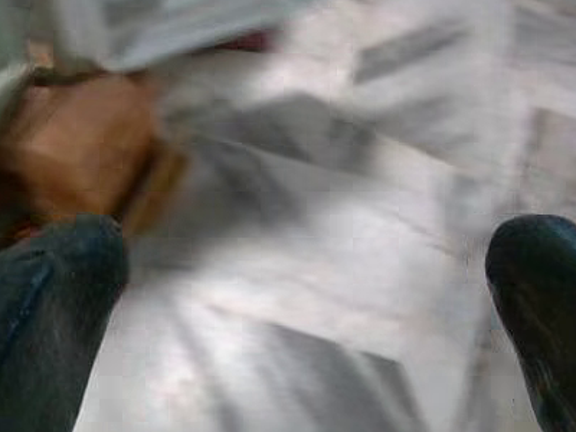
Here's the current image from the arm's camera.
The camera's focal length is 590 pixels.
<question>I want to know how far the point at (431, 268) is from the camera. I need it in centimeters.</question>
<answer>90.6cm.</answer>
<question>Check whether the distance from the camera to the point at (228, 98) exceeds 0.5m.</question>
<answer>Yes.</answer>
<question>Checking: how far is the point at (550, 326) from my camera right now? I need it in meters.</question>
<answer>0.085m.</answer>
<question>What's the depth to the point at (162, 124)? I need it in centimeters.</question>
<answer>96.9cm.</answer>
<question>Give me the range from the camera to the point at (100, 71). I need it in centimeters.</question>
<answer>80.1cm.</answer>
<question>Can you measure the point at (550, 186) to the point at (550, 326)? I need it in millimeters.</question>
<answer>1036mm.</answer>
